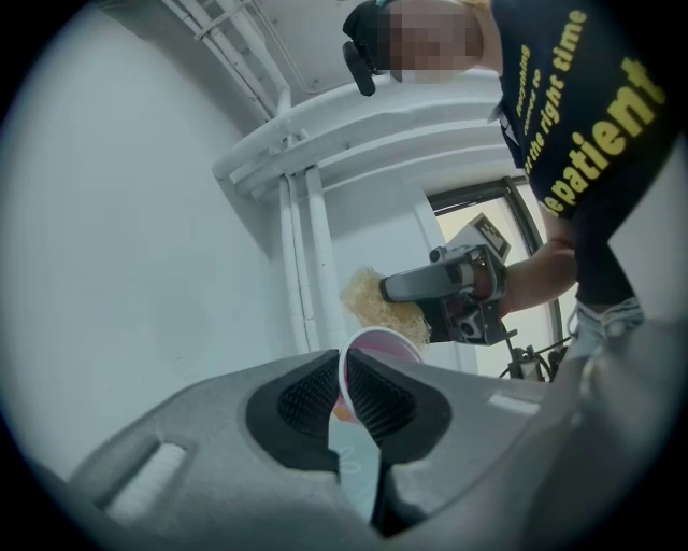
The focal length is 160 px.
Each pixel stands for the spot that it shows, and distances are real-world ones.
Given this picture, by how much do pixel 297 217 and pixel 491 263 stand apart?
897 mm

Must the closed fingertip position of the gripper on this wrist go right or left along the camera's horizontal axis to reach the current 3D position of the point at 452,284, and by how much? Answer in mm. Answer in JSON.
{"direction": "right", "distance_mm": 94}

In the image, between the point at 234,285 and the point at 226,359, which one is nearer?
the point at 226,359

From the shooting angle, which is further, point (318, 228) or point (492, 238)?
point (318, 228)

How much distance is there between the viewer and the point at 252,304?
86.7 centimetres

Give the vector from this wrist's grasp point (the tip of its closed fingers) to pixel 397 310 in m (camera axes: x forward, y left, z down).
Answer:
(0.029, -0.040, -0.018)

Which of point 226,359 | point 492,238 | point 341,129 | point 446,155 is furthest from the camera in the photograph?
point 446,155

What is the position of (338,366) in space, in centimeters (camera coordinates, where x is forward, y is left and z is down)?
(10.6, 0.4, 6.8)

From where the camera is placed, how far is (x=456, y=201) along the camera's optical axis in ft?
3.535

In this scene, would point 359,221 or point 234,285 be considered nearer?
point 234,285

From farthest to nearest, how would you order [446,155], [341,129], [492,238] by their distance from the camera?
[446,155]
[341,129]
[492,238]

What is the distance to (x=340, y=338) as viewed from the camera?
2.239 ft

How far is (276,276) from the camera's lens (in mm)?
1083

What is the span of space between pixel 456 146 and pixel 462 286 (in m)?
1.399

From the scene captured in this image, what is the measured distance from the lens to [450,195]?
1095 mm

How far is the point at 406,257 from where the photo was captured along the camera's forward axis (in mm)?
882

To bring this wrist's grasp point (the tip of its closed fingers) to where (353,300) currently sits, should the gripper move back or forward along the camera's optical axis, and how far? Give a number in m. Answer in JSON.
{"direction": "forward", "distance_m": 0.029}

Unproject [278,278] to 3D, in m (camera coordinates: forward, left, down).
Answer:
(1.072, 0.447, 0.046)

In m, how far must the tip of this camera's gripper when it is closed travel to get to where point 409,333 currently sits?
0.057

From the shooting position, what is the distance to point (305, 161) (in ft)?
2.776

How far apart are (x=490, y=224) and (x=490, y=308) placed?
111 millimetres

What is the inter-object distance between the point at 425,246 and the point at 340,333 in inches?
25.75

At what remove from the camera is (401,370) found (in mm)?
68

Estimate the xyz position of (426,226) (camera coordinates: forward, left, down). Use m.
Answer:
(0.868, -0.483, -0.264)

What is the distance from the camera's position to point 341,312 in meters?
0.728

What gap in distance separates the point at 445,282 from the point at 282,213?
0.956 metres

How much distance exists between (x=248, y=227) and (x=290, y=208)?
0.355 metres
